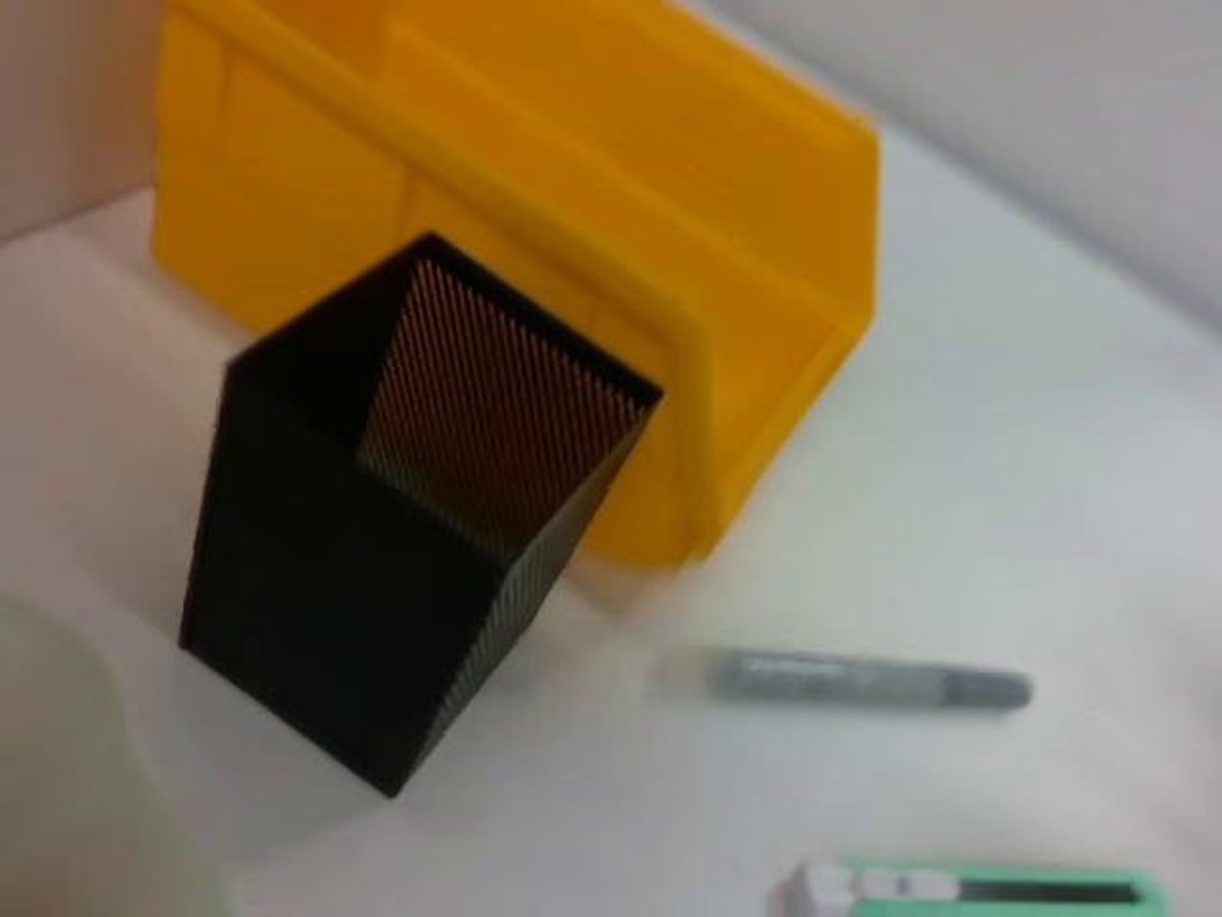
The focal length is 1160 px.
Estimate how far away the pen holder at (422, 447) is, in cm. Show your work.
Physical size ≈ 12.7 cm
Edge pixels: (245, 690), (516, 295)
Size in pixels = sqrt((516 - 245)^2 + (690 - 295)^2) = 479 px
Depth = focal length * physical size / size in pixels = 1160 * 12.7 / 479 = 30.8 cm
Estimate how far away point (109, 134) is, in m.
0.389
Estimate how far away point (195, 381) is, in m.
0.376
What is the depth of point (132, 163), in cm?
40.7
